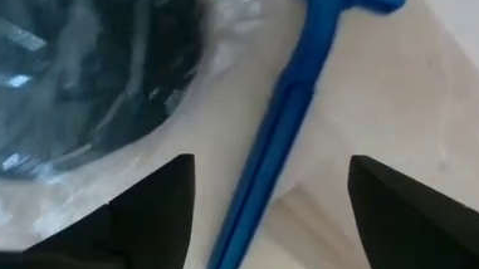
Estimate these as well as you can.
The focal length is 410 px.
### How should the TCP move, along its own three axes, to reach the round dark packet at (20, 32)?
left 6.8 centimeters / up 3.5 centimeters / forward 1.3 centimeters

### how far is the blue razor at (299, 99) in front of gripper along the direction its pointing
0.8 centimeters

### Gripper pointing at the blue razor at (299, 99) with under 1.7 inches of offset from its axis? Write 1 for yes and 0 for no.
1

